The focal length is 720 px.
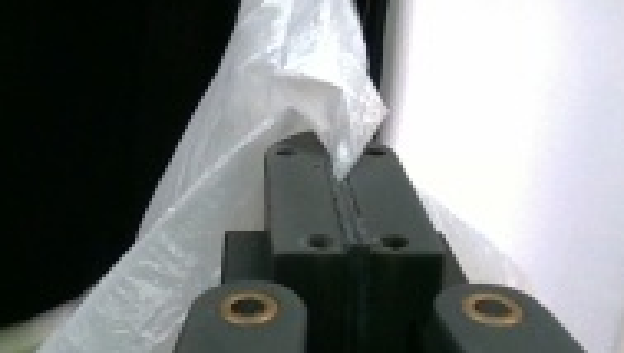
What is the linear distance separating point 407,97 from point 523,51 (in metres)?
0.32

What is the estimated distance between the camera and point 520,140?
5.960 feet

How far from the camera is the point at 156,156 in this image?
1.65 metres

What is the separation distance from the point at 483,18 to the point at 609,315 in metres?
0.78

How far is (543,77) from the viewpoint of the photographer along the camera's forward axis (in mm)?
1763

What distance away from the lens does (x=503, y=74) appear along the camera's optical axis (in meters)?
1.81

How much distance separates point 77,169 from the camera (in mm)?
1496

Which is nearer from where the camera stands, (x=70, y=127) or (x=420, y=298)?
(x=420, y=298)

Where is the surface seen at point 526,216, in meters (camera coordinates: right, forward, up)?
(0.533, 1.842, -0.097)

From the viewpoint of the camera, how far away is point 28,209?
1431 millimetres

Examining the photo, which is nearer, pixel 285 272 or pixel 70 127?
pixel 285 272

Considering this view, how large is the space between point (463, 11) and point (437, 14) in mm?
70

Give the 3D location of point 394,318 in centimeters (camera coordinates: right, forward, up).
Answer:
(0.9, 8.1, -1.6)

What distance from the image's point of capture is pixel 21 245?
144.0 cm

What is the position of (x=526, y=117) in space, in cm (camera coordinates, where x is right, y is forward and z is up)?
(52.3, 179.7, 14.8)

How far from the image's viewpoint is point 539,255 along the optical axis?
184.3 cm

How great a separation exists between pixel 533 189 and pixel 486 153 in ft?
0.47

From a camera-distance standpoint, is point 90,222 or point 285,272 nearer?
point 285,272

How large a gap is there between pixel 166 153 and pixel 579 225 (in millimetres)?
1005

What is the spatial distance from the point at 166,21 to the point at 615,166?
42.78 inches

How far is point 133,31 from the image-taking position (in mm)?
1508
